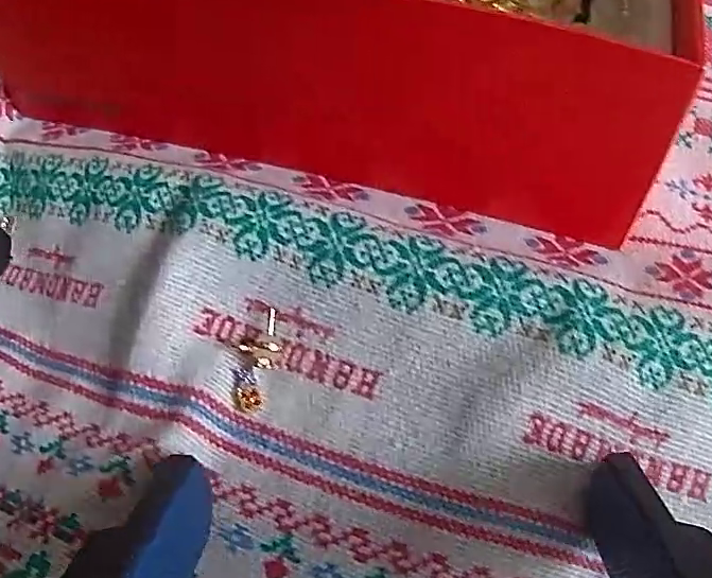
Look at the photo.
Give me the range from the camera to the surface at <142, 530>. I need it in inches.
3.6 inches

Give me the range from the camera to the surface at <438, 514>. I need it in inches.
4.6 inches

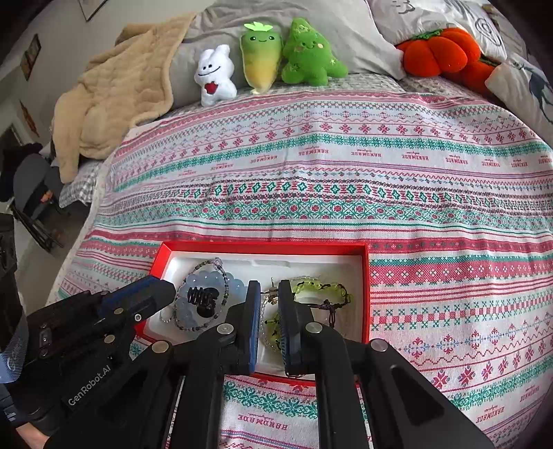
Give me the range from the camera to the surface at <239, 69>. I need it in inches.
18.3 inches

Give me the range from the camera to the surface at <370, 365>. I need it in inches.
2.3 inches

